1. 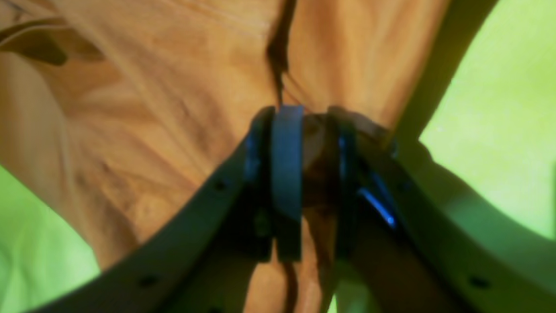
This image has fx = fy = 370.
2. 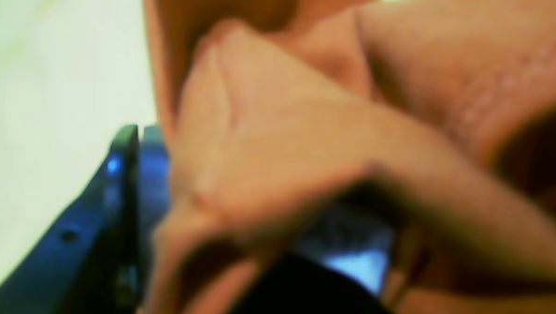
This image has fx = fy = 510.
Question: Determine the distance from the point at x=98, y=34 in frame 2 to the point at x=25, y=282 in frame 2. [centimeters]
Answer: 16.6cm

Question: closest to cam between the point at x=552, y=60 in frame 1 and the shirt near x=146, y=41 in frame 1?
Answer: the point at x=552, y=60 in frame 1

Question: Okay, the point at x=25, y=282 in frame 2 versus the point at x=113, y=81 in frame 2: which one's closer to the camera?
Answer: the point at x=25, y=282 in frame 2

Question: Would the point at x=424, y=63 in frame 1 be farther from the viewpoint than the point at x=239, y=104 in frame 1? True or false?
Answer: false

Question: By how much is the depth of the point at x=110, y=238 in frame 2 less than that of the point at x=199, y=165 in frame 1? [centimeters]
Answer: 6.4cm

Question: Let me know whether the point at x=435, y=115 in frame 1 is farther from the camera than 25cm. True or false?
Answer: false

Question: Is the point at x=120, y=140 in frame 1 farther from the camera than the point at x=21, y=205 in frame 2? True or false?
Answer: false

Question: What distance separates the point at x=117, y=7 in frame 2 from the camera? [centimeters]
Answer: 21.3cm

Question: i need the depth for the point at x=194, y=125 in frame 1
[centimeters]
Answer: 14.5cm

